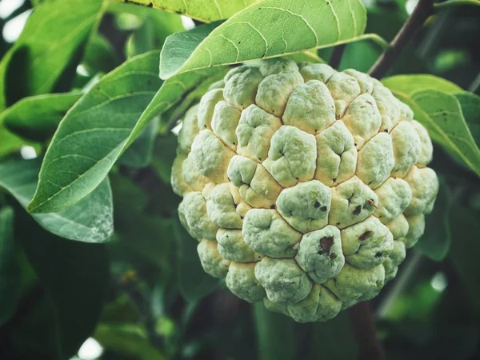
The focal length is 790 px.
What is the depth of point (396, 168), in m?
0.255
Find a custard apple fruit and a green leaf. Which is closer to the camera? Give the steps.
Custard apple fruit: at (304, 186), depth: about 24.0 cm
Green leaf: at (96, 134), depth: about 27.5 cm
Depths: 24.0 < 27.5
Answer: custard apple fruit
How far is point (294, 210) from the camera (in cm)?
24.0
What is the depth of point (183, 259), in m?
0.341
